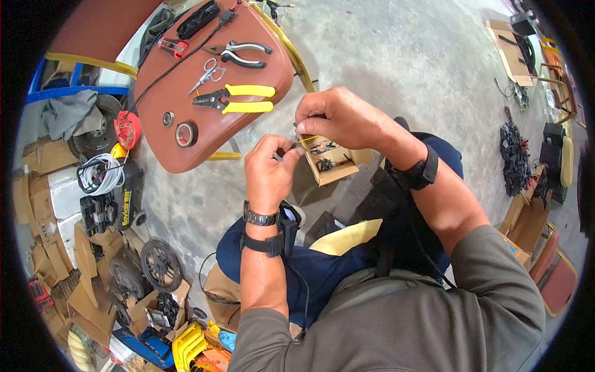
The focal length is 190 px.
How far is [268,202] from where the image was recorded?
28.6 centimetres

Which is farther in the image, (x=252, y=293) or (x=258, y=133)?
(x=258, y=133)

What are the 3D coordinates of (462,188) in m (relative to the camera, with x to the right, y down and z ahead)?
(0.234, -0.002, 0.205)

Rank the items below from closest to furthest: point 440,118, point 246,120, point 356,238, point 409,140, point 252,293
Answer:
point 409,140 < point 252,293 < point 246,120 < point 356,238 < point 440,118

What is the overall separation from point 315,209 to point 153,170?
100.5 cm

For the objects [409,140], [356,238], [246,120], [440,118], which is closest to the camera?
[409,140]

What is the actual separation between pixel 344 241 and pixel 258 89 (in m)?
0.462

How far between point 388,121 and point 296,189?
0.633m

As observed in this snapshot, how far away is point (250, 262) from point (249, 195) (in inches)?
4.69

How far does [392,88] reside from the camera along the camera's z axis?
2.116 feet

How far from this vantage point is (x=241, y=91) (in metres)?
0.285

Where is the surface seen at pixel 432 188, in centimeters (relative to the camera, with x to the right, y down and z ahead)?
(18.2, -0.1, 22.1)

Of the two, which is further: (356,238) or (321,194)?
(321,194)

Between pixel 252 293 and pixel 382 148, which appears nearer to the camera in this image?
pixel 382 148

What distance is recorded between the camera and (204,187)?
2.917 ft

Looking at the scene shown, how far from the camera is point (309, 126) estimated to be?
9.95 inches

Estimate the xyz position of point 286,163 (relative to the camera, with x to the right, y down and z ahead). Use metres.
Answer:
(-0.025, -0.040, 0.289)

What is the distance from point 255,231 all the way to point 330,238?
32.7cm

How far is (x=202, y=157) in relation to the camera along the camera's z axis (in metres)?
0.379

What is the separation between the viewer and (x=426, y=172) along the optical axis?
0.691ft

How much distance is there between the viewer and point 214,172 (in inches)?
34.12

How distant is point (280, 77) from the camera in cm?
29.1

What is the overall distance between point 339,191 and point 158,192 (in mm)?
1055
